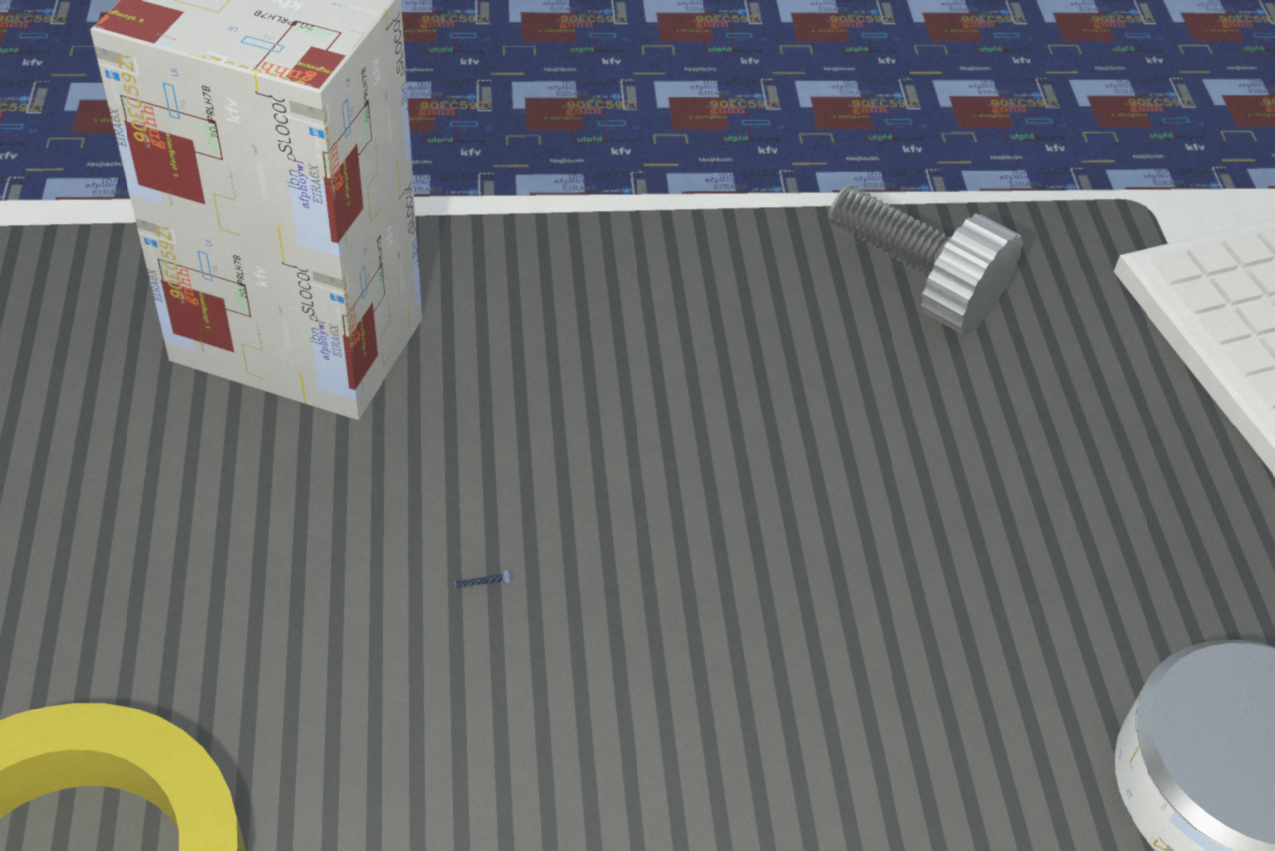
the spot at (x=830, y=95) depth (from camera)	2029 mm
more remote of the bolt at (x=949, y=263) and the box at (x=271, y=185)	the bolt
the spot at (x=439, y=466) range from camera	639 mm
the spot at (x=972, y=298) camera depth	675 mm
